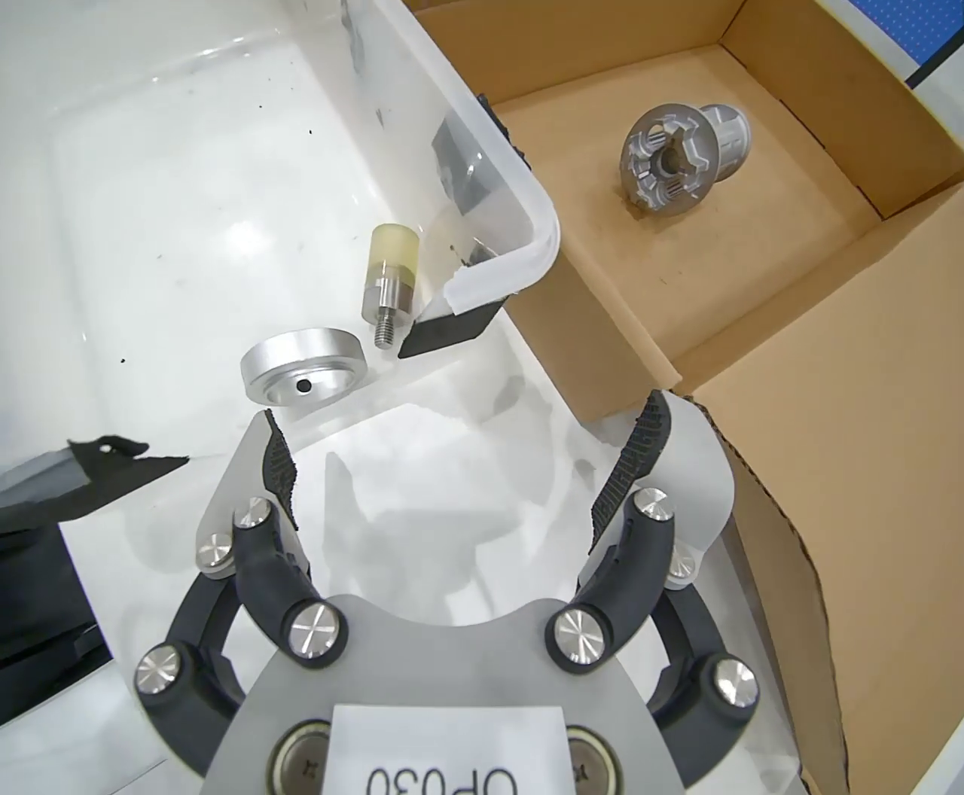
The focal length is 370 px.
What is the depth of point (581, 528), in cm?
17.5
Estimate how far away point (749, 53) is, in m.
0.268
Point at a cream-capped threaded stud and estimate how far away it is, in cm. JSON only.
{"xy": [389, 272], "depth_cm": 17.4}
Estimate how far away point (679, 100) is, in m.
0.259
